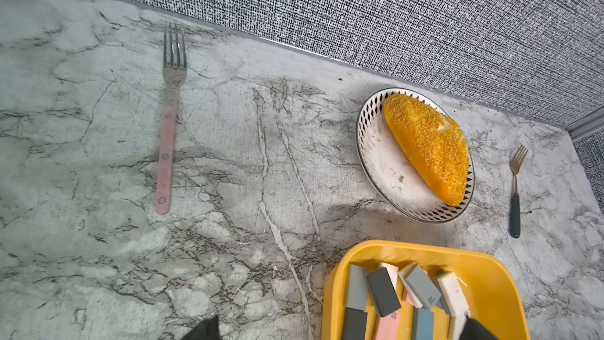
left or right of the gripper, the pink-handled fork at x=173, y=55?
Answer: Left
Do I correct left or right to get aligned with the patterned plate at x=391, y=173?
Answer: Right
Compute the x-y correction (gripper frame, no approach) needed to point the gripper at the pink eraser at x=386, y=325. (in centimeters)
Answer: Right 5.8cm and down 16.2cm
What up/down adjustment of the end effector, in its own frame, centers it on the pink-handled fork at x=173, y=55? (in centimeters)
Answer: Up 9.0cm
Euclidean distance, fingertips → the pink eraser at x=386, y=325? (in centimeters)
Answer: 21.0cm
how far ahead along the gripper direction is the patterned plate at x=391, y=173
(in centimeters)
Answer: 26.5cm
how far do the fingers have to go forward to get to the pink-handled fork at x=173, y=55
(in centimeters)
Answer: 27.3cm
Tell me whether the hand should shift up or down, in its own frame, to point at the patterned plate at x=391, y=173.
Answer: Down
